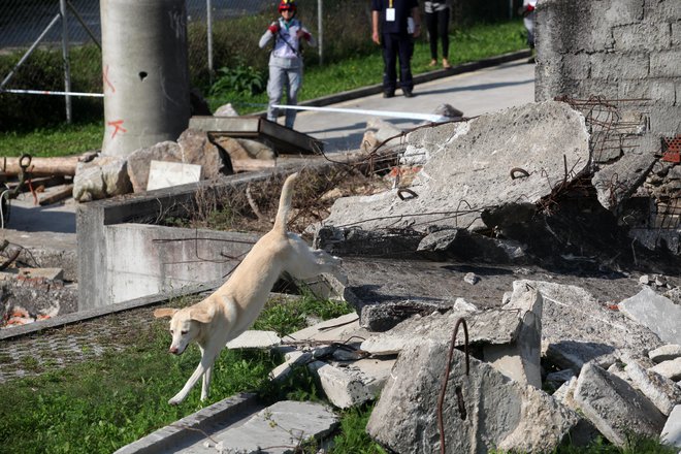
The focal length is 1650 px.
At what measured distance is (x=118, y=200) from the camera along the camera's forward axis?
14646 mm

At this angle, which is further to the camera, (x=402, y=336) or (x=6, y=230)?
(x=6, y=230)

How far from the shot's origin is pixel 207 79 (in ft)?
98.4

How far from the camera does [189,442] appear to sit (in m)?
8.22

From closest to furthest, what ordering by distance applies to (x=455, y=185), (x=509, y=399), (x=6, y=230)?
(x=509, y=399) < (x=455, y=185) < (x=6, y=230)

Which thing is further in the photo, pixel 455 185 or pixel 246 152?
pixel 246 152

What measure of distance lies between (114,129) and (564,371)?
11.9m

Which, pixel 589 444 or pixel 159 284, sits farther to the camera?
pixel 159 284

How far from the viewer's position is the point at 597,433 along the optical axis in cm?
820

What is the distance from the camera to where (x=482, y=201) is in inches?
492

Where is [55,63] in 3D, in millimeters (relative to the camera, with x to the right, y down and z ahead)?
(-4780, -2740, 27606)

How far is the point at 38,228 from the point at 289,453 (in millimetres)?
10865

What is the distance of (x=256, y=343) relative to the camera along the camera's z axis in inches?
392

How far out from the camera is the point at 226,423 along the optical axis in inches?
337

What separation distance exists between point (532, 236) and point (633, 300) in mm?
2084

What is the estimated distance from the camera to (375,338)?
9448 millimetres

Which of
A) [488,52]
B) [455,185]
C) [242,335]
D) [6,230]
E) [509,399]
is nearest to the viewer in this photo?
[509,399]

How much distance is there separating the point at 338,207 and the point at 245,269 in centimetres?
412

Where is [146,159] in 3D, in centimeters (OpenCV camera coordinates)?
(-213, -74, 1805)

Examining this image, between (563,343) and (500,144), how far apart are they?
4218mm

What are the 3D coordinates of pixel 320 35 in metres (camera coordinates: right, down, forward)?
(-0.40, -3.83, 32.99)

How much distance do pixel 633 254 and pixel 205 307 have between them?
5347 millimetres

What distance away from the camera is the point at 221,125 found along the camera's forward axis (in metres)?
19.2
